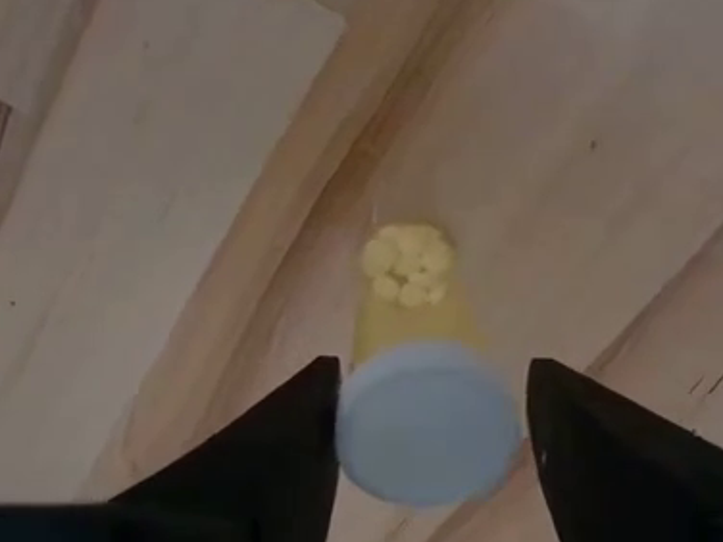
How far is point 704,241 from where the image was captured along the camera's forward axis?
0.137 metres

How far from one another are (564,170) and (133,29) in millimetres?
91

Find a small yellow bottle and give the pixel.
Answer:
(410, 318)

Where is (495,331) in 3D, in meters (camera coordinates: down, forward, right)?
(0.015, 0.148, 0.032)

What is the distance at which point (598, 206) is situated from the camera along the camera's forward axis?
0.134 meters

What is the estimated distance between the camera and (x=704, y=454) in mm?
69

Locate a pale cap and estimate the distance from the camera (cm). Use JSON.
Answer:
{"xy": [425, 425], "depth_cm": 8.6}

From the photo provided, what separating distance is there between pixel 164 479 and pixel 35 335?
0.340 feet

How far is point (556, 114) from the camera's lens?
126 millimetres

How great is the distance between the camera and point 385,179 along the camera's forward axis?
0.133m

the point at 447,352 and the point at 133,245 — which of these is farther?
the point at 133,245

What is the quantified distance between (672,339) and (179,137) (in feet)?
0.402

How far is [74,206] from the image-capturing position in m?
0.137

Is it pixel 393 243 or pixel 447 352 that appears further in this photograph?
pixel 393 243

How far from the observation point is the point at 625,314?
14.5 centimetres

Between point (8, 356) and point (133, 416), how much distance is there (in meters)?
0.033

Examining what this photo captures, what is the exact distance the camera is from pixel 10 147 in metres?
0.132

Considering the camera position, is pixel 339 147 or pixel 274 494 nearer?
pixel 274 494

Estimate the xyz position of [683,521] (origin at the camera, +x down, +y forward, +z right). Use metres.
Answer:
(0.025, 0.060, 0.032)
